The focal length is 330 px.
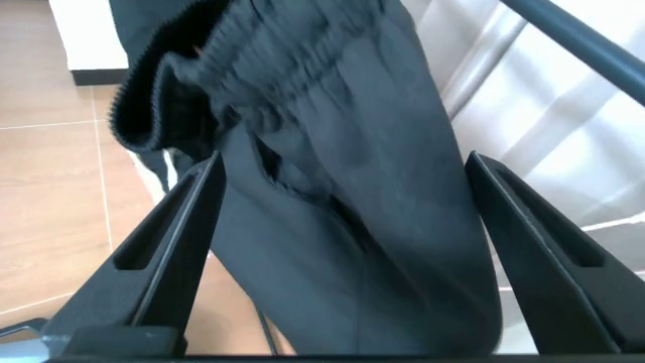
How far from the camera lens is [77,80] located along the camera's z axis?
1.594m

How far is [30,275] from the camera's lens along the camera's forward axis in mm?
1078

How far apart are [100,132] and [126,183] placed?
32.2 cm

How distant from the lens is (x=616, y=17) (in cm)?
38.7

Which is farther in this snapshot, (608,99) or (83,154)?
(83,154)

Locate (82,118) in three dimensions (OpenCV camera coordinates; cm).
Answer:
(-111.3, -30.5, 150.5)

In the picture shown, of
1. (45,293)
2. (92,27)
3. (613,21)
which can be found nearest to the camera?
(613,21)

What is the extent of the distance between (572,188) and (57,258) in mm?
1496

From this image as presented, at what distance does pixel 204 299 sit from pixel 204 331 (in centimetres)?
10.7

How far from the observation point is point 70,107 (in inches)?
59.96

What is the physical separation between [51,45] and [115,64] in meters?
0.454

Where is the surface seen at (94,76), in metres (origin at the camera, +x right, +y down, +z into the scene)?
(-1.127, -0.538, 1.604)

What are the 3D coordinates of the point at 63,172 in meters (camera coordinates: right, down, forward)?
(-1.052, -0.044, 1.320)

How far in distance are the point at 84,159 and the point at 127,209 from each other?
1.045 ft

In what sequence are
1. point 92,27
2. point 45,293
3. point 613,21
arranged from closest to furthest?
point 613,21, point 45,293, point 92,27

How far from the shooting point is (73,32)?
142.4 centimetres

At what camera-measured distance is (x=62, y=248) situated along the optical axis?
45.53 inches

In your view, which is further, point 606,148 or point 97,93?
point 97,93

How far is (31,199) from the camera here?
1.222 meters

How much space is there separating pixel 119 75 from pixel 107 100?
0.149 m

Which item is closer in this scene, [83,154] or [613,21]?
[613,21]

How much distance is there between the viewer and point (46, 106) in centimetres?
148.9

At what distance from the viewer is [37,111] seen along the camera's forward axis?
57.34 inches
